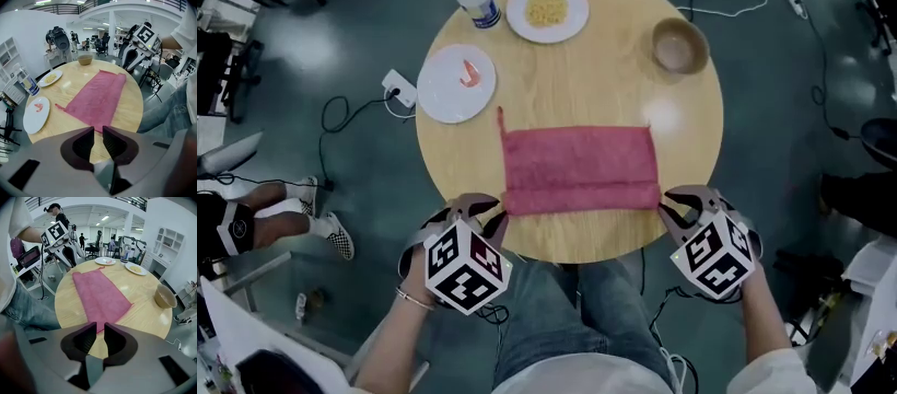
Operator: What's the depth to the towel at (98, 293) in millimetres?
Robot: Roughly 215 millimeters from the viewpoint.
Operator: Which is closer to where the photo was taken from, pixel (76, 252) or pixel (84, 320)?
Robot: Pixel (84, 320) is closer to the camera.
Operator: Pixel (101, 308) closer than pixel (127, 275)?
Robot: yep
Operator: Estimate the distance from the camera to pixel (137, 248). Give it in millimetres.
Robot: About 1783 millimeters.
Operator: Give the depth of pixel (61, 268) relative to the camera. Give it in millimetres.
Robot: Its depth is about 1940 millimeters.
Operator: How far into the scene is pixel (100, 296), counting from the camera in millimetres?
Robot: 208 millimeters.
